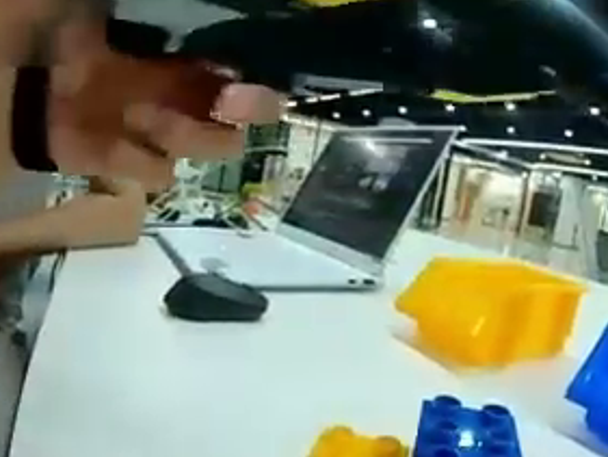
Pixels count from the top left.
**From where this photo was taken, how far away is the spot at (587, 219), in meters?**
4.232 meters

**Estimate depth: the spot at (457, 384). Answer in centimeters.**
32.9 centimeters

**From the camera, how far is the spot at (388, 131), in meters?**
0.765 meters

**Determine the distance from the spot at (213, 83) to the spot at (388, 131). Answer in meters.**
0.634 meters

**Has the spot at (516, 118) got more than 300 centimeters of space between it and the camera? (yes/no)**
yes

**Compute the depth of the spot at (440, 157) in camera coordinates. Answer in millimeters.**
619 millimeters

